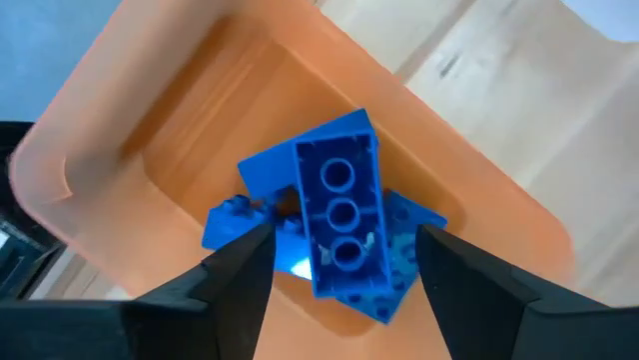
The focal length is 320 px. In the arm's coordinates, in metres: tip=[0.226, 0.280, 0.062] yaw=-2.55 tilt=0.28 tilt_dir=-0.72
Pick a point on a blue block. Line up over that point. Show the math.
Blue block: pixel (339, 214)
Where the gripper would land: (351, 227)
Offset right in the picture ≈ -0.004 m
Offset up in the picture ≈ 0.004 m
Picture right, in the arm's axes = (cos(yaw), sin(yaw)) = (cos(-2.55), sin(-2.55)) = (-0.830, -0.558)
Picture up, in the arm's axes = (-sin(yaw), cos(yaw)) = (0.558, -0.830)
Move = offset right · picture right + offset up · picture up = -0.004 · (-0.830, -0.558) + 0.004 · (0.558, -0.830) = (0.006, -0.001) m
New position = tip + move = (0.226, 0.280) + (0.006, -0.001) = (0.232, 0.279) m
Distance to move = √(0.006² + (-0.001)²) = 0.006 m
Already lined up (within 0.02 m)? 0.006 < 0.02, so yes
